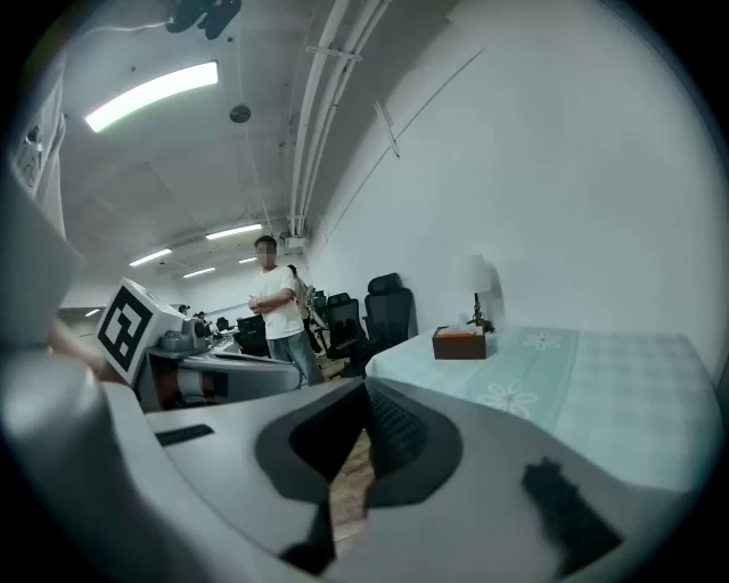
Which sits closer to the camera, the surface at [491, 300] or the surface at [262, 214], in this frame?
Closer: the surface at [491, 300]
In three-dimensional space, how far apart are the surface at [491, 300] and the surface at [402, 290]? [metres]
Best guess: 0.73 meters.
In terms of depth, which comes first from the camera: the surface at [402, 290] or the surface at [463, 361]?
I'd say the surface at [463, 361].
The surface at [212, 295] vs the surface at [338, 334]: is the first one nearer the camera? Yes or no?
no
